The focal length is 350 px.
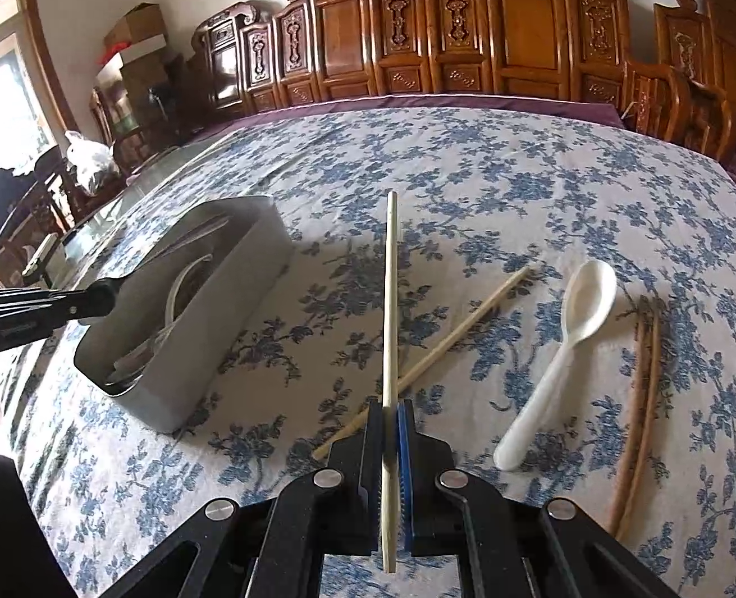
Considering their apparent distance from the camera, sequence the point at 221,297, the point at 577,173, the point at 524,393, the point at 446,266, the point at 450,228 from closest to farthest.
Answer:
the point at 524,393 → the point at 221,297 → the point at 446,266 → the point at 450,228 → the point at 577,173

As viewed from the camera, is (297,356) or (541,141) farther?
(541,141)

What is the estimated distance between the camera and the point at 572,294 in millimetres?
202

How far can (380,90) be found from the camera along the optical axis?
116.9cm

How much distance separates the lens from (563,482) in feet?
0.44

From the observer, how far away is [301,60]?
1221 millimetres

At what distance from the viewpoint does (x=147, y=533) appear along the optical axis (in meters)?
0.15

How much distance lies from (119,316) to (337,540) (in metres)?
0.29

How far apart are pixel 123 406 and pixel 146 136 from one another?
6.183 feet

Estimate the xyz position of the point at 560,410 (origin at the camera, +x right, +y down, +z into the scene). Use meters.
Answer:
(0.104, 0.059, 0.161)

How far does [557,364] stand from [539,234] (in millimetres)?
130

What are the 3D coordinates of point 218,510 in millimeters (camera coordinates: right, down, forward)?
(-35, 47, 63)

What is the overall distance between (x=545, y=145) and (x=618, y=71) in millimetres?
839

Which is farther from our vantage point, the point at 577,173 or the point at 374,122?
the point at 374,122

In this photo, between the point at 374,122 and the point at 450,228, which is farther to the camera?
the point at 374,122

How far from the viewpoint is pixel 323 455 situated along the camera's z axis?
17.2 cm

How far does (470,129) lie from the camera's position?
45.3 centimetres

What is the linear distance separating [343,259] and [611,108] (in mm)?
1068

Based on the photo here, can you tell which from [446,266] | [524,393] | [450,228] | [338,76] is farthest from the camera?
[338,76]

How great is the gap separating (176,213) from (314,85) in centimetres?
111.3

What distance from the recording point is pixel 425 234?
28.8 cm

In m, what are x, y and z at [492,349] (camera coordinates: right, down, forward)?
(0.075, 0.030, 0.198)

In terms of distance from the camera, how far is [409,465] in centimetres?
8.3
